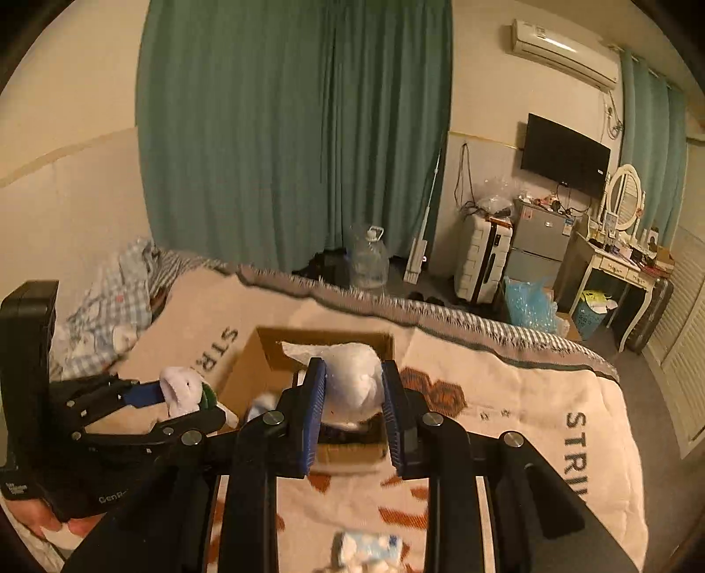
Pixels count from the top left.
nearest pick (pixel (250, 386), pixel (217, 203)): Pixel (250, 386)
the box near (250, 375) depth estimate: 0.4 metres
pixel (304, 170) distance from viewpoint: 1.8 metres
